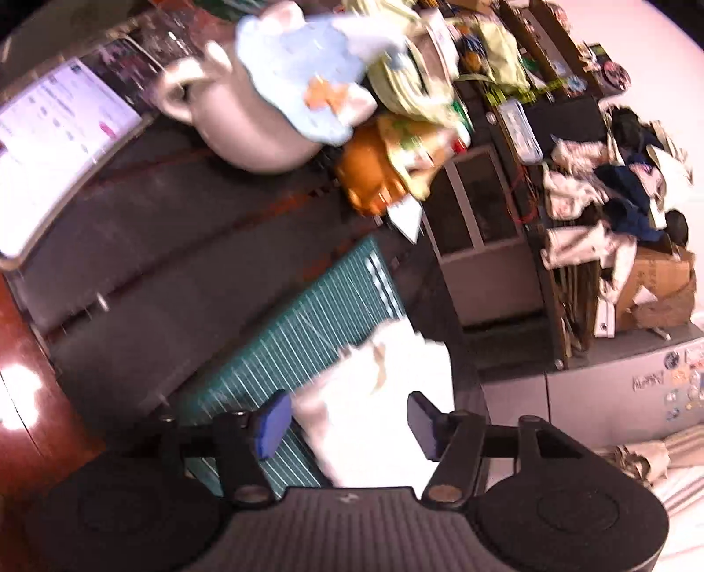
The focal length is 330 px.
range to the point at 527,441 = 8cm
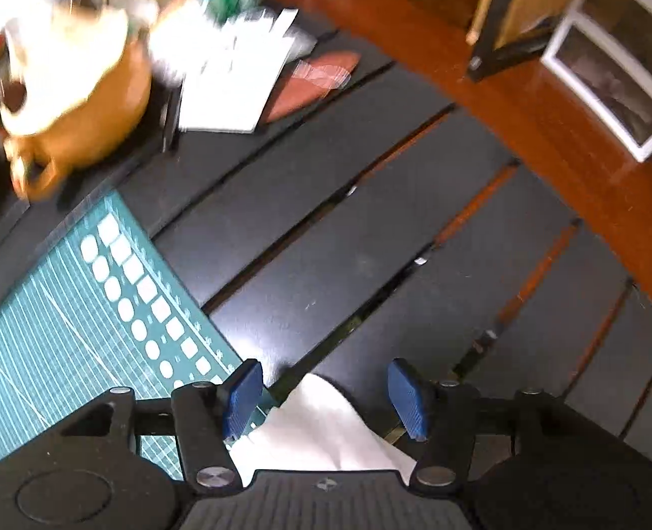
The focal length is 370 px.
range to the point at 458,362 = 18cm
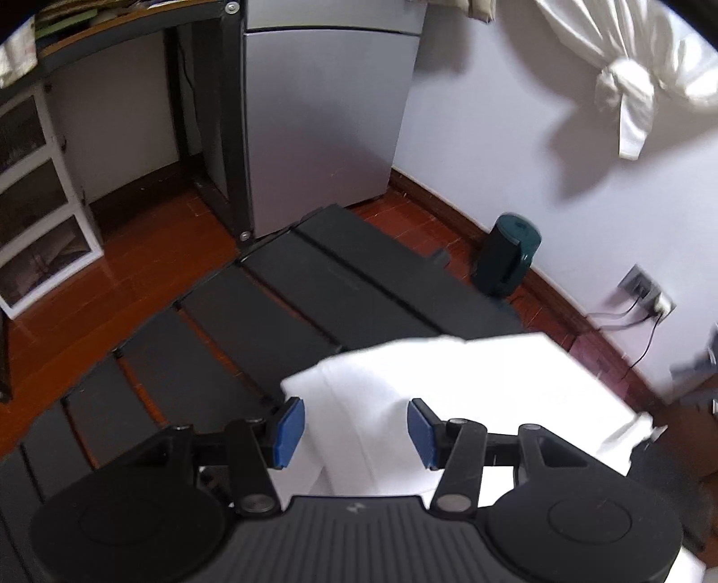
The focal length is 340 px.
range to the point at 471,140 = 82cm
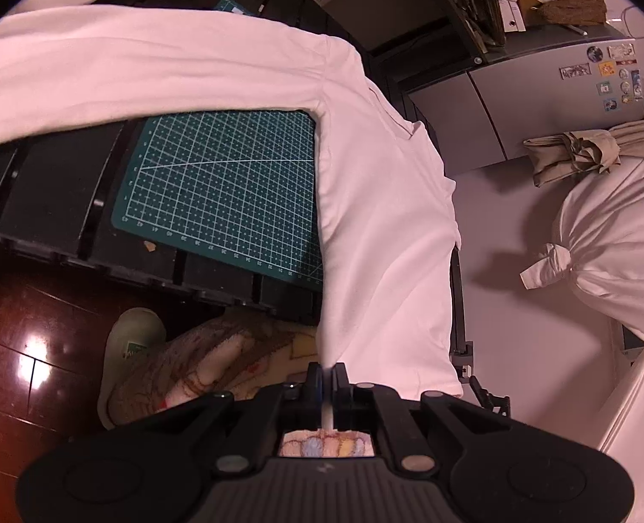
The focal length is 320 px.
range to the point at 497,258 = 119cm
